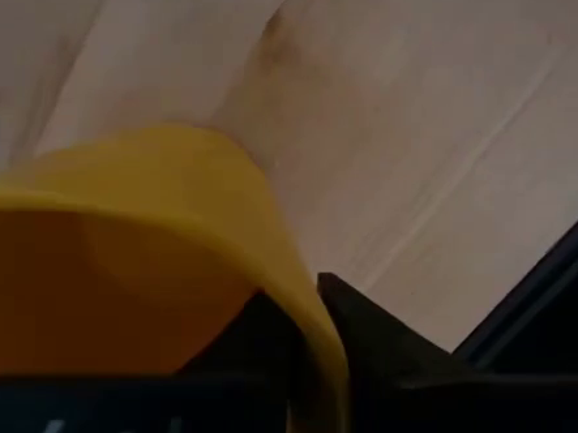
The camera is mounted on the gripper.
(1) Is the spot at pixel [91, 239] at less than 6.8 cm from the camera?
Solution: No.
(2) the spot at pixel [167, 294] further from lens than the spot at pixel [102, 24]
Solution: Yes.
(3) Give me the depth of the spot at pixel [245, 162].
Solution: 14.5 cm.
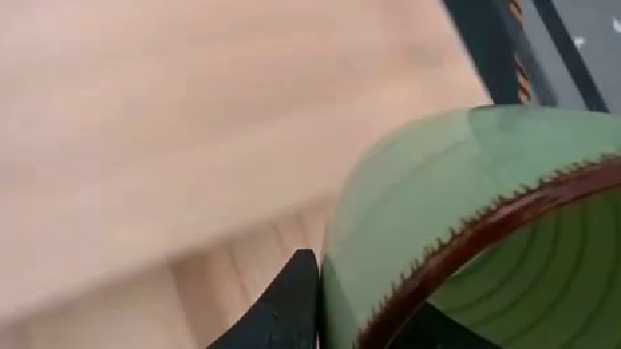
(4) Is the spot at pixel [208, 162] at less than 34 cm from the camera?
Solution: Yes.
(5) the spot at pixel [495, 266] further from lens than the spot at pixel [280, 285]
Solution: Yes.
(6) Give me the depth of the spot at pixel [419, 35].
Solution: 26.5 cm.
